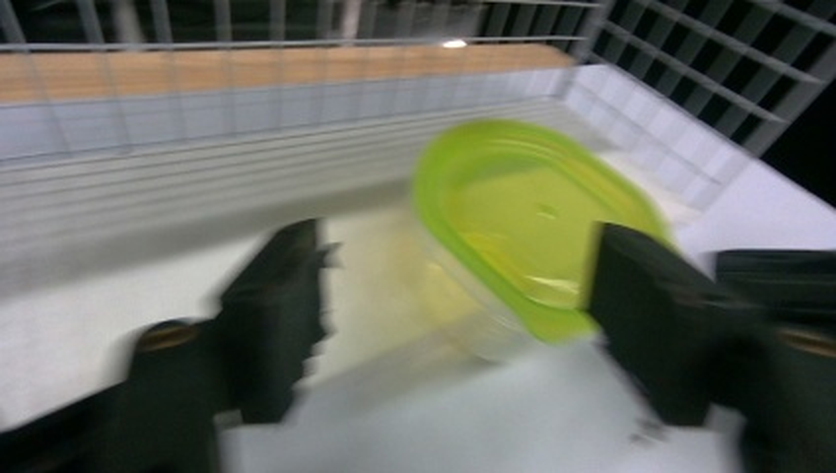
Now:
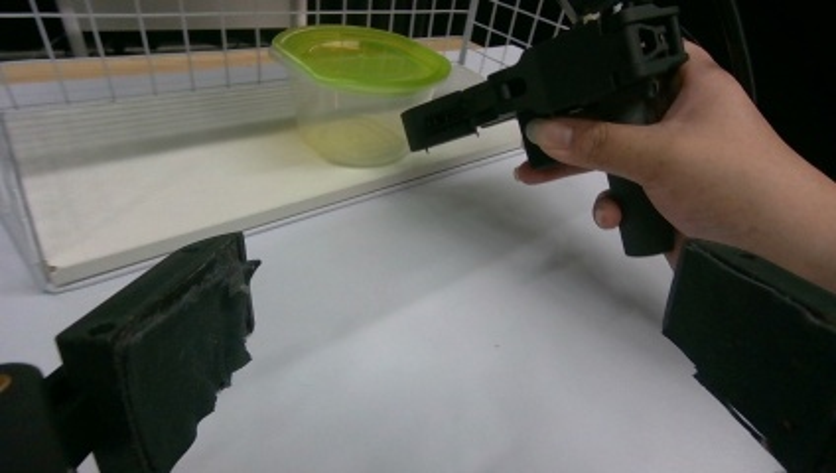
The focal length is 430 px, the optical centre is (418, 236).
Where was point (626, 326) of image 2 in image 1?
out of view
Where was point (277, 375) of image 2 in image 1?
out of view
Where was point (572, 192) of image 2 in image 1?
hidden
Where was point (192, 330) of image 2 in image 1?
on the gripper
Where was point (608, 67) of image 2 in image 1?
out of view
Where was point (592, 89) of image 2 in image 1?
out of view
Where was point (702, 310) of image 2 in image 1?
on the gripper
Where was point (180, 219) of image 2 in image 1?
hidden
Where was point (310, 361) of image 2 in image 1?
out of view
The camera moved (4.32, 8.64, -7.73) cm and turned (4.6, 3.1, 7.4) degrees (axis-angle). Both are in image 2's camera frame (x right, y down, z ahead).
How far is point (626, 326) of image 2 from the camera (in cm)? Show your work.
Same point in image 1: out of view, so can't triangulate
Depth by eye ≈ 23.0 cm
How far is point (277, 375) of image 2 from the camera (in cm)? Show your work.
Same point in image 1: out of view, so can't triangulate
Depth by eye ≈ 17.4 cm
